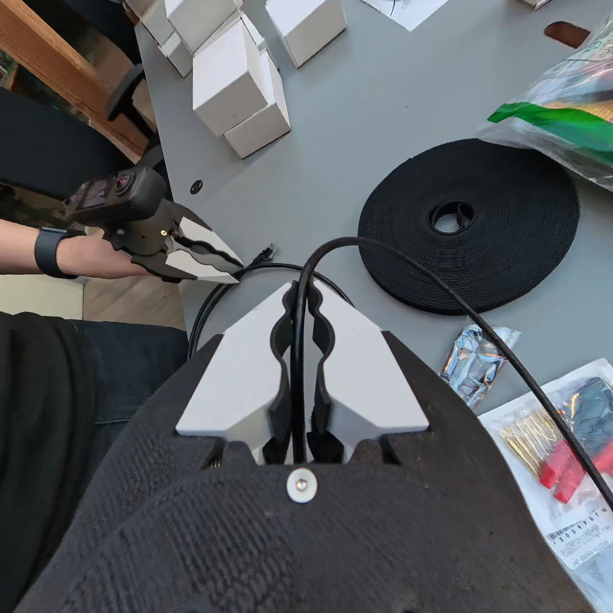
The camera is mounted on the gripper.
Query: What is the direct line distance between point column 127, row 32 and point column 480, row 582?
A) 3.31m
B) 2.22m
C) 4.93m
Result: B
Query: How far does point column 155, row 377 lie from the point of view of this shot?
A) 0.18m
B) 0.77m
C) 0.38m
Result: C
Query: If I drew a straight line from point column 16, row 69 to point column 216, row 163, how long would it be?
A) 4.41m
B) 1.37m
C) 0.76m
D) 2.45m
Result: A
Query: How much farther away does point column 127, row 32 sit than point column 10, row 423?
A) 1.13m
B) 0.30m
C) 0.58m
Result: A
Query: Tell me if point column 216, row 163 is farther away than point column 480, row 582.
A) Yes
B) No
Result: A
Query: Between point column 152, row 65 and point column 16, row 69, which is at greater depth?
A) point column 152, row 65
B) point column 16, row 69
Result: B
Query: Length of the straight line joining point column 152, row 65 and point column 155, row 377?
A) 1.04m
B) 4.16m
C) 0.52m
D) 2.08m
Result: A
